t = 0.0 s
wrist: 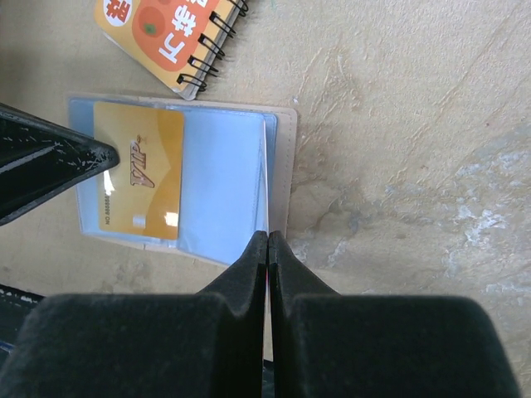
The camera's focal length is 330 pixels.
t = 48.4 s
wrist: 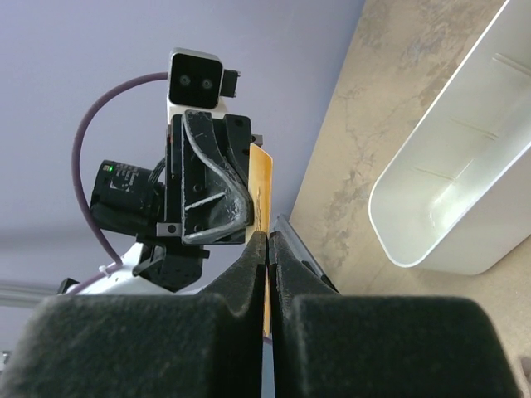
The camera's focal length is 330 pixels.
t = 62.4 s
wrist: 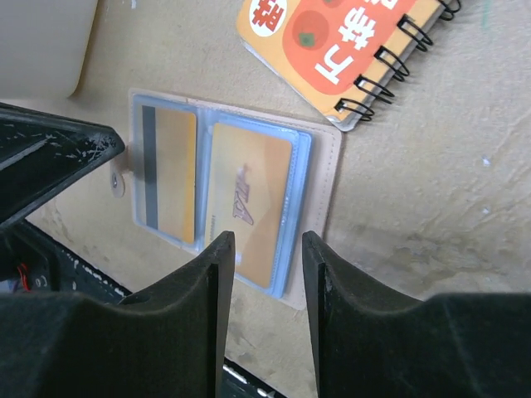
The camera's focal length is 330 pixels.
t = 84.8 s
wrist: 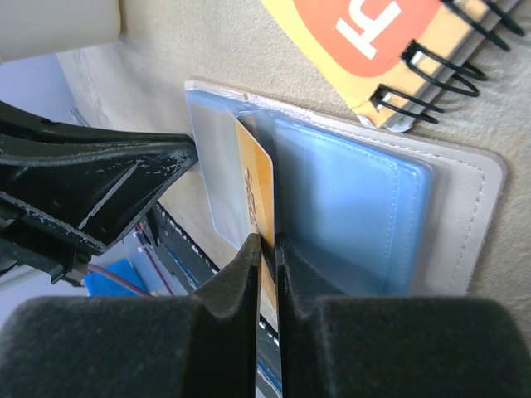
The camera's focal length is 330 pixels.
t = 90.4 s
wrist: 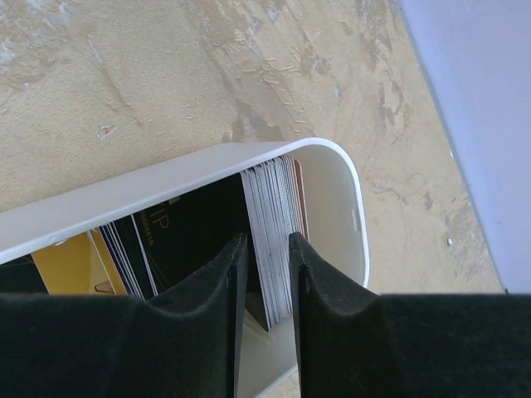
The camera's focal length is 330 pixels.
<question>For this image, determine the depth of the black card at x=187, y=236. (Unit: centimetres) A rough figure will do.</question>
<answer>Roughly 16 centimetres.</answer>
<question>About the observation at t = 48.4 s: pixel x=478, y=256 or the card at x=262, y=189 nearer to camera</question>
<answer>The card at x=262, y=189 sits closer.</answer>
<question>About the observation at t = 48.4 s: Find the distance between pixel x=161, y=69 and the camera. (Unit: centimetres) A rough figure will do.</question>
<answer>Depth: 60 centimetres.</answer>
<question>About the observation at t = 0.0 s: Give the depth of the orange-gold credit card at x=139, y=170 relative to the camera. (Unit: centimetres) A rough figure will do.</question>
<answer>Roughly 21 centimetres from the viewpoint.</answer>
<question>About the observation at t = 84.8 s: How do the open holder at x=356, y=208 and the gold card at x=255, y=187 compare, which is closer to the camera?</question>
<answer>That's the open holder.</answer>
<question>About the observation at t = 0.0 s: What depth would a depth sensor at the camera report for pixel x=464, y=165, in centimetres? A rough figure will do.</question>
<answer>It's roughly 16 centimetres from the lens.</answer>
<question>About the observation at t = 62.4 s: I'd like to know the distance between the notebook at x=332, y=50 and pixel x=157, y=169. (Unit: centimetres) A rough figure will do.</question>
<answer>About 15 centimetres, straight-line.</answer>
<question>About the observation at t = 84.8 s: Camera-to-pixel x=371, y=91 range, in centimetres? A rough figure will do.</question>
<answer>It's roughly 8 centimetres from the lens.</answer>
